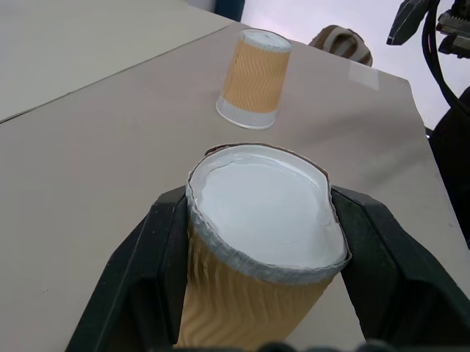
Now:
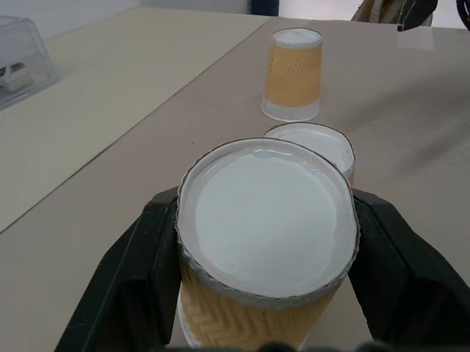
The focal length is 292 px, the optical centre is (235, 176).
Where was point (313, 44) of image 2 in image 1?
[283, 50]
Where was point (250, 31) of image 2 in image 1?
[212, 30]
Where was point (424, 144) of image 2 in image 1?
[370, 171]
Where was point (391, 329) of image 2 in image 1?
on the gripper
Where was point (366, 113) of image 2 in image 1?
[319, 132]
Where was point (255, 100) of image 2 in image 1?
[211, 97]
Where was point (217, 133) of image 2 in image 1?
[164, 123]
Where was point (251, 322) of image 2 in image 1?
on the gripper
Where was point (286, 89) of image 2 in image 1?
[247, 91]
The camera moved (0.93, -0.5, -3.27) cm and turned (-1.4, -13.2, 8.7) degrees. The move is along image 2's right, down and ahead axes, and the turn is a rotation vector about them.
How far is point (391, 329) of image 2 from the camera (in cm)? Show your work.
In image 1: it moves with the camera, so can't triangulate
Depth ≈ 6.7 cm
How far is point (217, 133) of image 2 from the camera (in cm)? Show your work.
In image 1: (164, 123)
Lens distortion: small
Without the rotation = (164, 123) rotated by (1.4, 13.2, -8.7) degrees = (225, 123)
Parallax in y = 123 - 133 = -10 px
Pixels from centre = 123 - 176 = -53 px
Depth = (focal length · move down - pixels from centre · move ahead) / parallax = (292 · (-0.5) - (-53) · (-3.27)) / (-10) = (-146 - 173.31) / (-10) = -319.31 / (-10) = 31.9 cm
